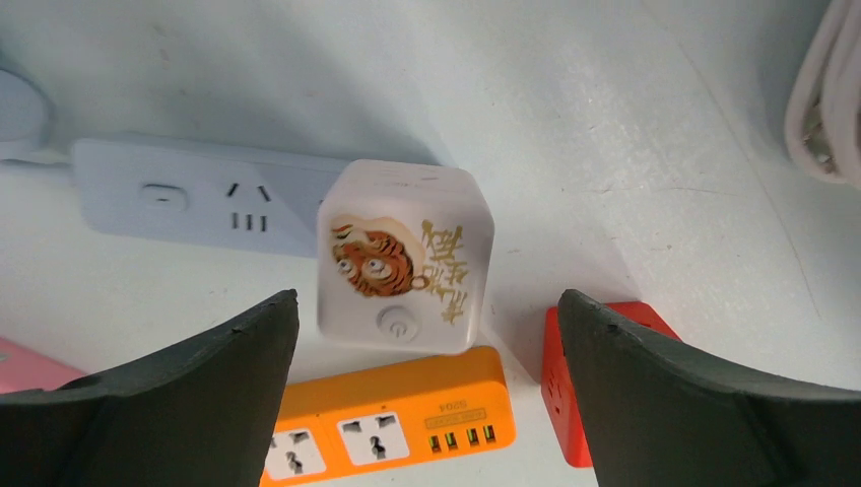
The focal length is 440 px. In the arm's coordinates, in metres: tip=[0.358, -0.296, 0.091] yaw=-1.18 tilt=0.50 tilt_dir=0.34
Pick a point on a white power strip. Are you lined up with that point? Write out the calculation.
White power strip: pixel (172, 190)
Going straight down, the gripper lands at: (428, 299)
Gap right in the picture ≈ -0.111 m
Gap up in the picture ≈ 0.025 m
Picture right, in the arm's axes = (cos(yaw), sin(yaw)) = (cos(-1.18), sin(-1.18)) = (0.381, -0.925)
Picture up, in the arm's axes = (-sin(yaw), cos(yaw)) = (0.925, 0.381)
Move = gap right · picture right + gap up · picture up = -0.111 · (0.381, -0.925) + 0.025 · (0.925, 0.381) = (-0.019, 0.112) m
Goal = tip + move = (0.358, -0.296) + (-0.019, 0.112) = (0.339, -0.184) m
Distance to move = √((-0.019)² + 0.112²) = 0.114 m
Lined up (within 0.02 m)? 0.114 ≥ 0.02, so no
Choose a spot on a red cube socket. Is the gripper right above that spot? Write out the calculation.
Red cube socket: pixel (557, 388)
Going straight down, the gripper lands at: (428, 299)
Gap right in the picture ≈ 0.068 m
Gap up in the picture ≈ -0.082 m
Picture right, in the arm's axes = (cos(yaw), sin(yaw)) = (cos(-1.18), sin(-1.18)) = (0.381, -0.925)
Picture up, in the arm's axes = (-sin(yaw), cos(yaw)) = (0.925, 0.381)
Move = gap right · picture right + gap up · picture up = 0.068 · (0.381, -0.925) + (-0.082) · (0.925, 0.381) = (-0.050, -0.094) m
Goal = tip + move = (0.358, -0.296) + (-0.050, -0.094) = (0.308, -0.390) m
Distance to move = √((-0.050)² + (-0.094)²) = 0.106 m
Lined up (within 0.02 m)? 0.106 ≥ 0.02, so no
